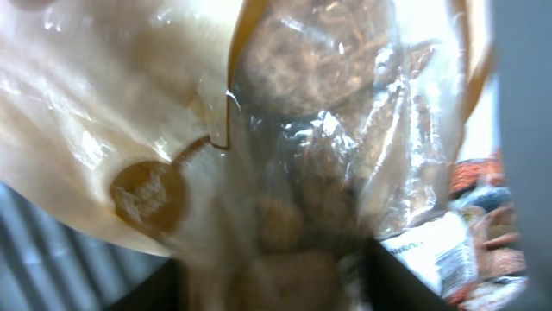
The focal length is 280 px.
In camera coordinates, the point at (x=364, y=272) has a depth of 0.074 m.
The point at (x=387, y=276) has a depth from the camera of 0.070 m.
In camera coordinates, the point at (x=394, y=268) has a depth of 0.072 m.
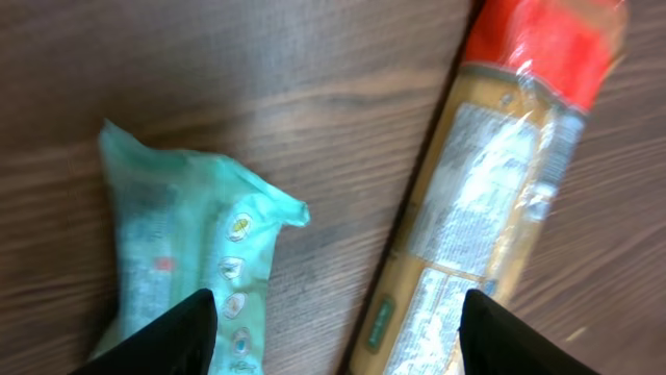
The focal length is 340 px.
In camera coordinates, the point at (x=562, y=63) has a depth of 0.165 m.
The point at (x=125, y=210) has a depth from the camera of 0.135 m.
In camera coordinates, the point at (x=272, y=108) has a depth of 0.159 m.
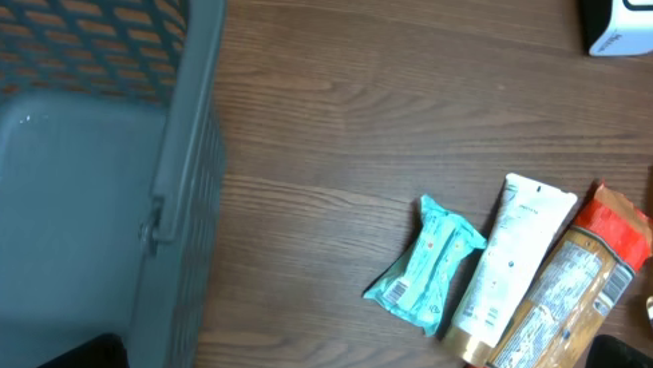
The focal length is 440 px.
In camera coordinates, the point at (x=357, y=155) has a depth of 0.485 m.
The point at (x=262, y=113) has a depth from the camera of 0.490 m.
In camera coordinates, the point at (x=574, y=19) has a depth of 0.527 m.
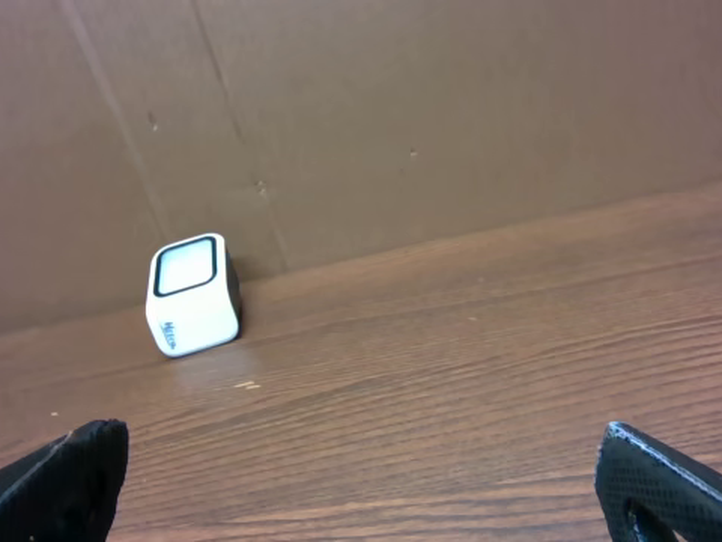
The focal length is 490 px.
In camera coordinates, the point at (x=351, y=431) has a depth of 0.364 m.
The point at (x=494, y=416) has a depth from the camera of 0.343 m.
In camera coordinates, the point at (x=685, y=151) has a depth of 0.574 m.
